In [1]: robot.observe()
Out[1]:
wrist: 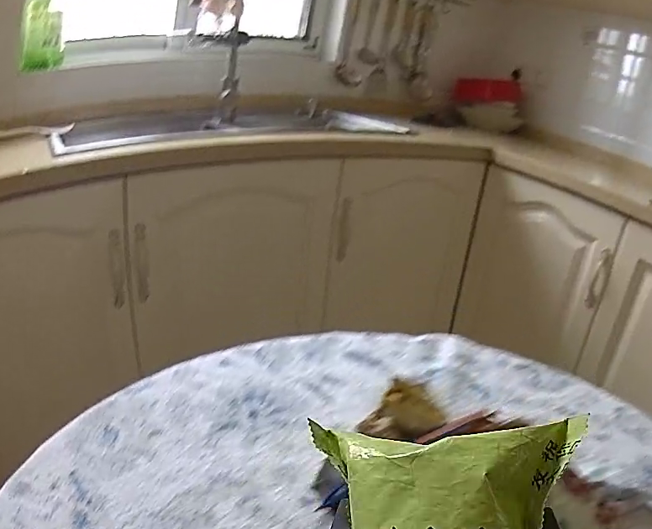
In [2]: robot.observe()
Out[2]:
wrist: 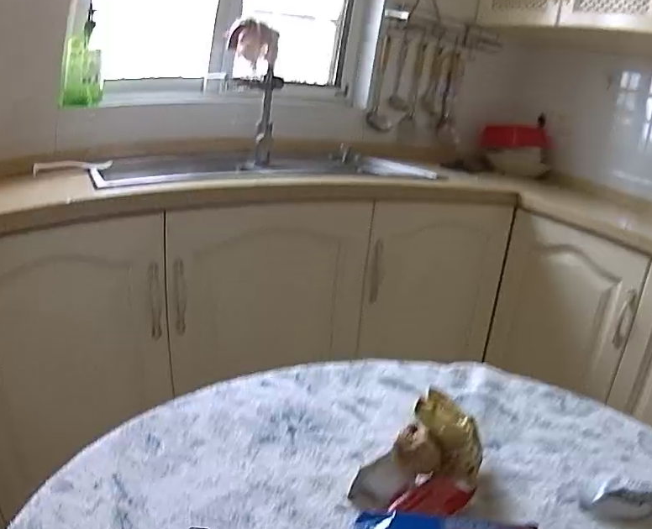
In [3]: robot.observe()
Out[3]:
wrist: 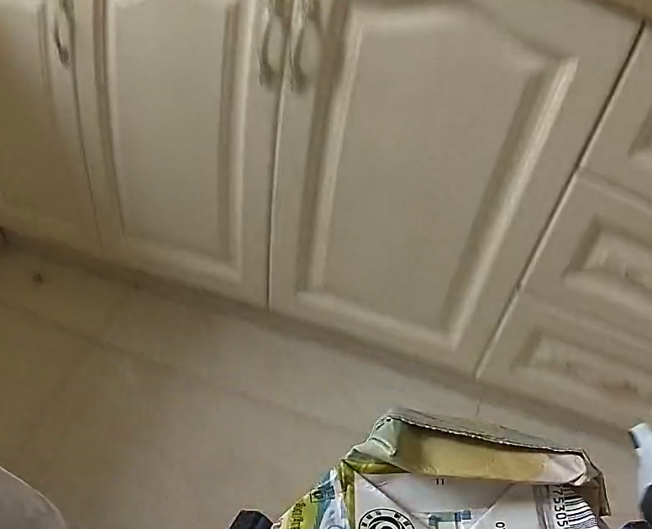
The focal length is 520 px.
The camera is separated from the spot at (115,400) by 3 ft.
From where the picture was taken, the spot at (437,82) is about 2 ft away.
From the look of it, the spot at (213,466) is 3 ft from the camera.
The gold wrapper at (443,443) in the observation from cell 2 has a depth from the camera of 1 ft.
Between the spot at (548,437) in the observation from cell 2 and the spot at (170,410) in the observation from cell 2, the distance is 1 ft.
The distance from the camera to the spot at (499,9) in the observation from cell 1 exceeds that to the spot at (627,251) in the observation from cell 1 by 3 ft.
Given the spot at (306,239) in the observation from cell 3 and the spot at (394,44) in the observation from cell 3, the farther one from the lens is the spot at (306,239) in the observation from cell 3.
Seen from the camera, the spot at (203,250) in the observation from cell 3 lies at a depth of 3 ft.
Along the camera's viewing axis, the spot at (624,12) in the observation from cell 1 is 5 ft out.
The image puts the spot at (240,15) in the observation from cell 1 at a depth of 4 ft.
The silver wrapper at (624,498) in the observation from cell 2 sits 1 ft from the camera.
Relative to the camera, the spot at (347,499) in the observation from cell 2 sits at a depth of 1 ft.
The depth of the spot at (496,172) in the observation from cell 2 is 6 ft.
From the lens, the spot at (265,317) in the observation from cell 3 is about 4 ft away.
